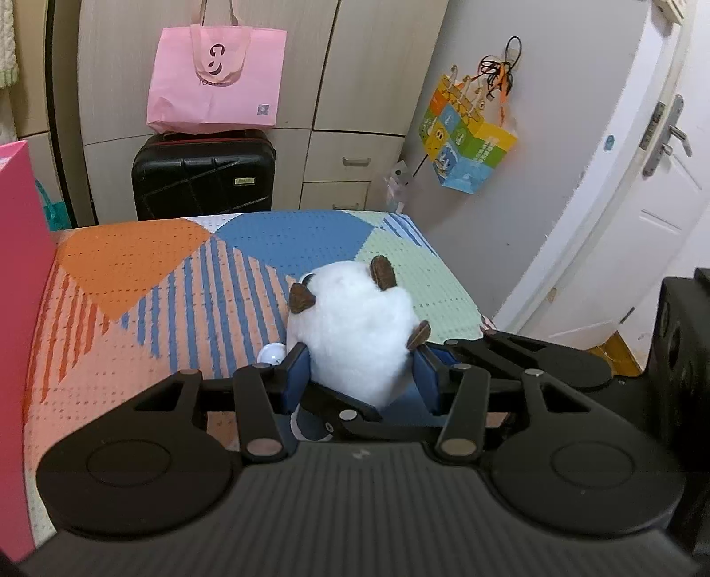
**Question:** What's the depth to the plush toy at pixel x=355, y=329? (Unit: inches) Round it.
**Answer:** 6

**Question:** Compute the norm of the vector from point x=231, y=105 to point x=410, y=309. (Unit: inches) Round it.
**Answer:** 27

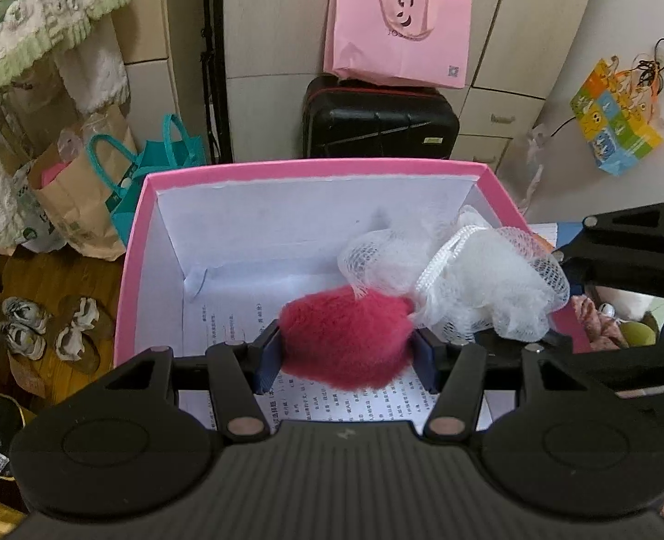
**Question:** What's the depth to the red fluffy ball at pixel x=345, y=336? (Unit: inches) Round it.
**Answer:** 5

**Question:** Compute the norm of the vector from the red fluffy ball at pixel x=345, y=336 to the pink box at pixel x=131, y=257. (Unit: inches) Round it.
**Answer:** 4

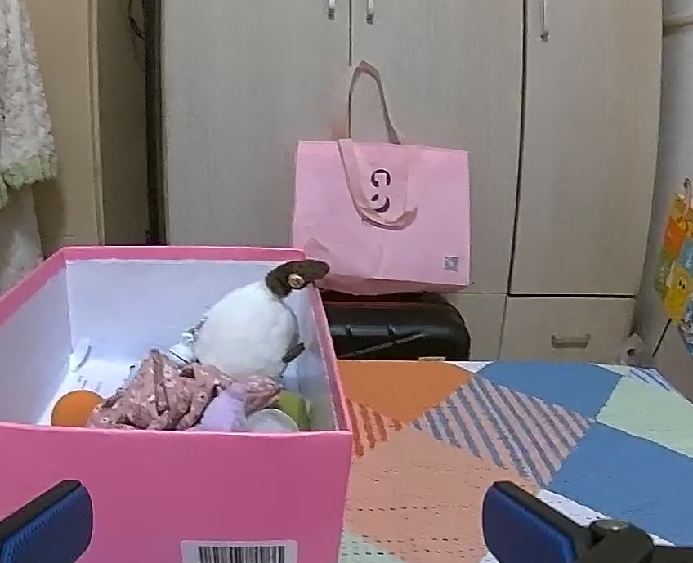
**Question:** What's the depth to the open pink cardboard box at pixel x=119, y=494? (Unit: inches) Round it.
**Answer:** 9

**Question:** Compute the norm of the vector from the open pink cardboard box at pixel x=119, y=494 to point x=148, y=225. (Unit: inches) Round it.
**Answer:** 49

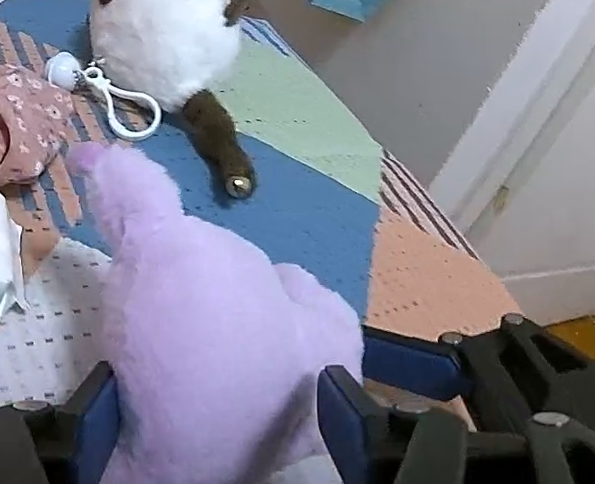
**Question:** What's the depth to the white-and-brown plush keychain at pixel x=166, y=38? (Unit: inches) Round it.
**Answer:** 11

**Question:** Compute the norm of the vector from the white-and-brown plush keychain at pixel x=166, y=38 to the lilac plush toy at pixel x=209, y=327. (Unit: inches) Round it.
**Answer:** 7

